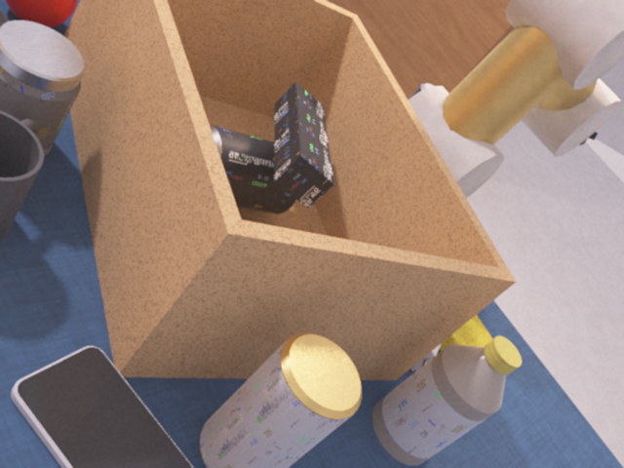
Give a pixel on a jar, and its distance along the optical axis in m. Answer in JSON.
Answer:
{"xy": [38, 76], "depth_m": 0.529}

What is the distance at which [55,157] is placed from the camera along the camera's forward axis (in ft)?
2.04

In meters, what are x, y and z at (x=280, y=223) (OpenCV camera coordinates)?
(-0.035, -0.011, 0.751)

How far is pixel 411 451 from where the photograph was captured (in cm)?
61.2

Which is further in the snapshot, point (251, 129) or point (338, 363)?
point (251, 129)

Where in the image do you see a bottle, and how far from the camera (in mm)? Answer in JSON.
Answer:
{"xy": [444, 400], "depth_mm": 577}

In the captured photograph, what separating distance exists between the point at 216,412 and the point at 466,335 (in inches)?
14.08

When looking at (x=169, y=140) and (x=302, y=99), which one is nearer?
(x=169, y=140)

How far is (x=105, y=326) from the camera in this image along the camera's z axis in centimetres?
53.3

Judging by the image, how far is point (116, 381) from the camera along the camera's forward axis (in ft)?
1.63

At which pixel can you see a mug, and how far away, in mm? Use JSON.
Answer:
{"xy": [17, 162], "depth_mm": 525}

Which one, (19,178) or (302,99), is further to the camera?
(302,99)

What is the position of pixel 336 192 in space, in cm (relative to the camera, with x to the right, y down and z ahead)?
(2.9, -4.8, 78.8)

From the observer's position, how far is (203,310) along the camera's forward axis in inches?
18.69

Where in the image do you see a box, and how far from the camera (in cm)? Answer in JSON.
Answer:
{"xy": [301, 146], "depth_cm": 62.3}

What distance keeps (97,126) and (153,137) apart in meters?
0.12

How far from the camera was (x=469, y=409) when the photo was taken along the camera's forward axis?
570mm

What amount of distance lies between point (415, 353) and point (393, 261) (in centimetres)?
18.2

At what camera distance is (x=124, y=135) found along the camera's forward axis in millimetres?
561

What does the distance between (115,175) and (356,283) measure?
0.22 metres

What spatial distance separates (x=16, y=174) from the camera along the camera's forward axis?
529mm
